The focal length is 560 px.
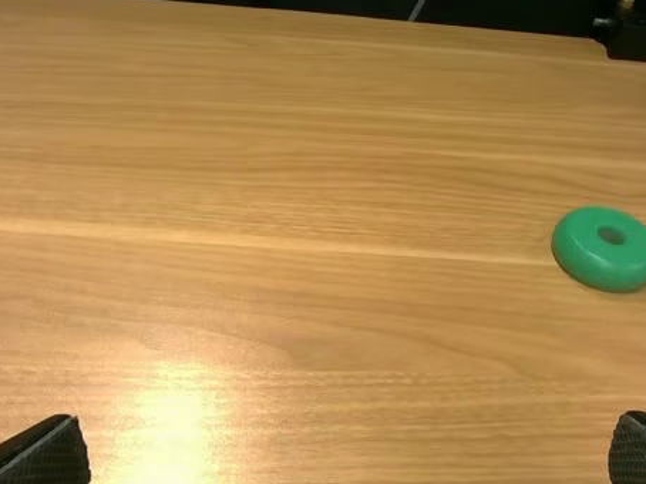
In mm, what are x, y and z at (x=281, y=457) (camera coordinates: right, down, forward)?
(-17, 85, 218)

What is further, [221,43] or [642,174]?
[221,43]

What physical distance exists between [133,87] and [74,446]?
402 mm

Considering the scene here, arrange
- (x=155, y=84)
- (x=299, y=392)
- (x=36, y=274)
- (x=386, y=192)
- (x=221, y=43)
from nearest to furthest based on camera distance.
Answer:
(x=299, y=392), (x=36, y=274), (x=386, y=192), (x=155, y=84), (x=221, y=43)

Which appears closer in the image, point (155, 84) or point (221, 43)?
point (155, 84)

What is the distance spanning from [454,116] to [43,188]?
0.29 metres

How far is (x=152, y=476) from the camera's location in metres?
0.21

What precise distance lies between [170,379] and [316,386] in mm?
64

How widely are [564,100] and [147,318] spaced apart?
38.4 cm

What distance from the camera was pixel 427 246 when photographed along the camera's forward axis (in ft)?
1.04

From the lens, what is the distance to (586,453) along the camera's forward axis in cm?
22.5

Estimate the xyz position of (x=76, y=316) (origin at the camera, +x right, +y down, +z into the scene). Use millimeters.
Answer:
(-117, 36, 266)

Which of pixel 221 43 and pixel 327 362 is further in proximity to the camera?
pixel 221 43

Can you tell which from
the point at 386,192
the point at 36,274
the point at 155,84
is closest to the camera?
the point at 36,274

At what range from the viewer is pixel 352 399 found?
24.0 centimetres

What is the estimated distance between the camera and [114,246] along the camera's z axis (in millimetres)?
303

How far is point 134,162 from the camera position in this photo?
362 millimetres

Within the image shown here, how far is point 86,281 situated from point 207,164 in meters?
0.12

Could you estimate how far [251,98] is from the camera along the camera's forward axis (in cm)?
43.3

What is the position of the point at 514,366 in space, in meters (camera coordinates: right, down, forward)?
(0.090, 0.059, 0.257)

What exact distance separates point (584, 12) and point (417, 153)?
44.0cm

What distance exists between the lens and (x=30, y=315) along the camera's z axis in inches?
10.46

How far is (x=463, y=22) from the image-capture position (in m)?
0.70
